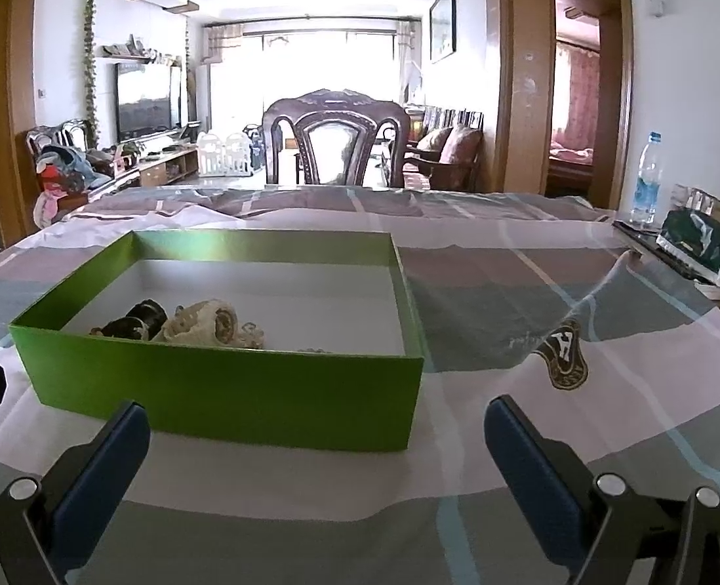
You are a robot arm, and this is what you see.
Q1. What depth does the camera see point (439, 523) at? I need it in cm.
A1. roughly 19.6 centimeters

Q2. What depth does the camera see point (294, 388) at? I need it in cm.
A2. roughly 21.5 centimeters

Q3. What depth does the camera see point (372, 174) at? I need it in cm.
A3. roughly 118.5 centimeters

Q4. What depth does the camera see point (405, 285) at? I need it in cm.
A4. roughly 28.6 centimeters

